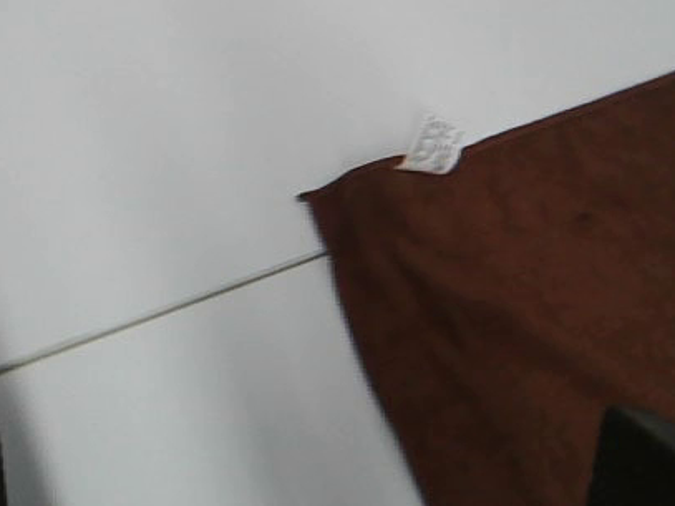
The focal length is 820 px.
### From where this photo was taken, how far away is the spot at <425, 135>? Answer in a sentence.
The range from the camera to the spot at <425, 135> is 42.1 cm.

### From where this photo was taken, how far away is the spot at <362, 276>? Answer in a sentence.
The range from the camera to the spot at <362, 276> is 39.8 cm.

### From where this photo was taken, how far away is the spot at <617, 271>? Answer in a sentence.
The range from the camera to the spot at <617, 271> is 39.4 cm.

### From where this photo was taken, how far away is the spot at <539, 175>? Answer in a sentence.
The range from the camera to the spot at <539, 175> is 41.3 cm.

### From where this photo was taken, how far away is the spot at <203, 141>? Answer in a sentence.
The range from the camera to the spot at <203, 141> is 42.5 cm.

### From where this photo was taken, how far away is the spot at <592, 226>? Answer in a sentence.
The range from the camera to the spot at <592, 226> is 40.2 cm.

